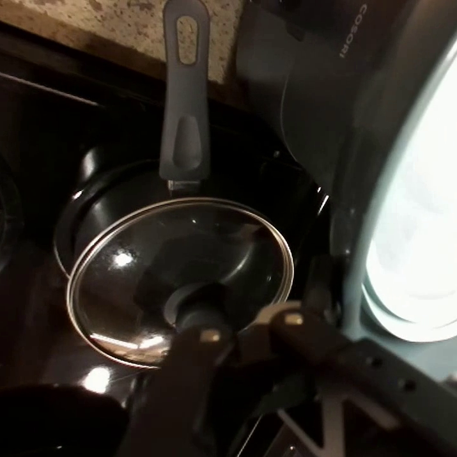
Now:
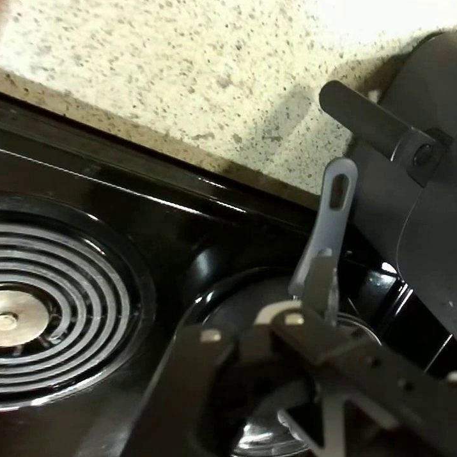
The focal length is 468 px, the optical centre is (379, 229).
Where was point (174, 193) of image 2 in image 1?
[11, 63]
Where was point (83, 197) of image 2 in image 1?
out of view
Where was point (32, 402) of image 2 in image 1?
out of view
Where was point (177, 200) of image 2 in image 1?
[14, 71]
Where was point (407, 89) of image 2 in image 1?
out of view
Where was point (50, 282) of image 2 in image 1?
out of view
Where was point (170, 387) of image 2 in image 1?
on the gripper
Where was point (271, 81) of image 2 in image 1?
out of view
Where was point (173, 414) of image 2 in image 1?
on the gripper
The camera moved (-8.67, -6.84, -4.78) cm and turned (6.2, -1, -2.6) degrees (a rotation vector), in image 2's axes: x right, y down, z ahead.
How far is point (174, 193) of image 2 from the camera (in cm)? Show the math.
In image 1: (11, 63)
Lens distortion: small
With the camera's turn undone = (11, 63) rotated by (-6.2, 1, 2.6) degrees = (42, 104)
Disparity in x = 42 − 174 = -132 px
Pixels from centre = 42 − 379 = -337 px
Depth = (focal length × move right − pixels from centre × move ahead) ÷ disparity = (468 × (-8.67) − (-337) × (-4.78)) ÷ (-132) = (-4057.56 − 1610.86) ÷ (-132) = -5668.42 ÷ (-132) = 42.9 cm
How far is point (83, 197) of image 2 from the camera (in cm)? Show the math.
In image 1: out of view, so can't triangulate
Estimated depth ≈ 39.2 cm
